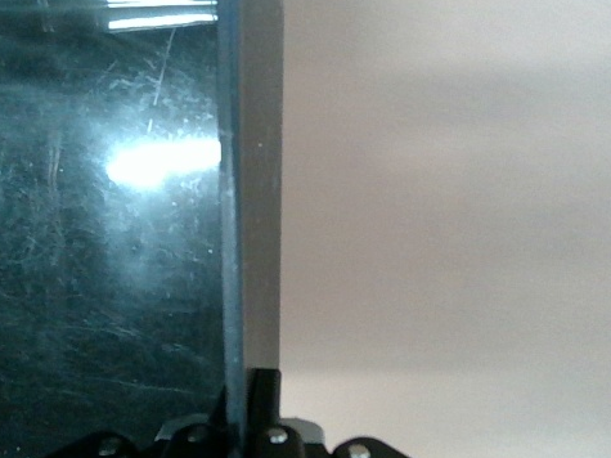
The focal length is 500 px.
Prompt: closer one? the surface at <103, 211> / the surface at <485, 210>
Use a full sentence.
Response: Comparing the surface at <103, 211> and the surface at <485, 210>, the smaller distance from the camera belongs to the surface at <103, 211>.

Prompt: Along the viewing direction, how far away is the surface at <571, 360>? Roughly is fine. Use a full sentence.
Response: Looking through the camera, the surface at <571, 360> is about 381 millimetres away.

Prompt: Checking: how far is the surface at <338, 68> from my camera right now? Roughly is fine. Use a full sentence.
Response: Measured from the camera, the surface at <338, 68> is 301 millimetres away.

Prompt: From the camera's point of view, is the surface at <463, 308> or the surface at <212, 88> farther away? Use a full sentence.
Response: From the camera's viewpoint, the farther of the surface at <212, 88> and the surface at <463, 308> is the surface at <463, 308>.

